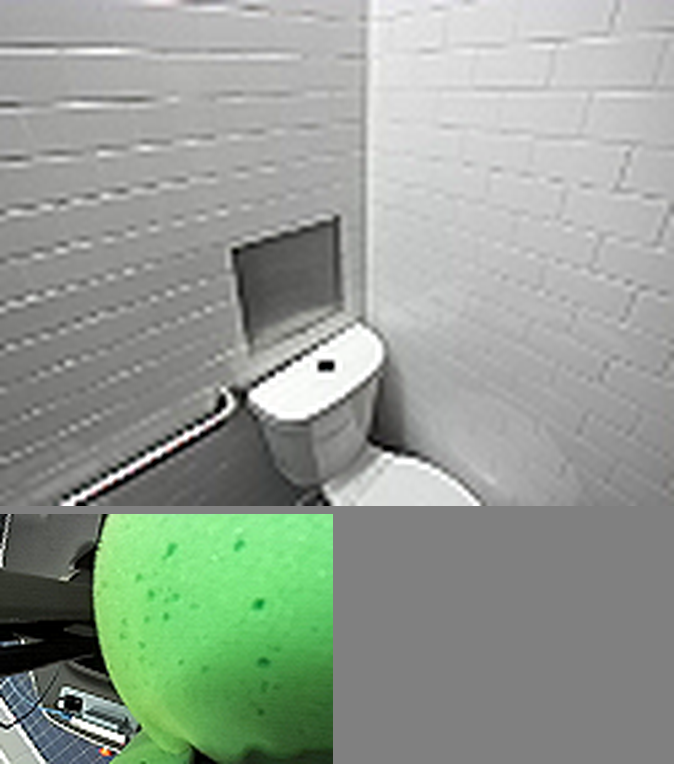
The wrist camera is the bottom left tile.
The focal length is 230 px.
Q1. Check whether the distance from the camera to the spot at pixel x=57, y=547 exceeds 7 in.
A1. yes

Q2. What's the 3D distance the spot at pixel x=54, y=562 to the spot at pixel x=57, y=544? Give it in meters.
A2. 0.035

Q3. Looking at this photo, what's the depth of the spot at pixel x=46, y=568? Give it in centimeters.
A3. 45.3

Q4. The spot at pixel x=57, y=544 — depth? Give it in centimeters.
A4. 44.5

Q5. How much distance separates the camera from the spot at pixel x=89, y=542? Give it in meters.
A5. 0.423

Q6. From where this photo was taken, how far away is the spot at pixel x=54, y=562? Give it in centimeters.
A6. 44.7

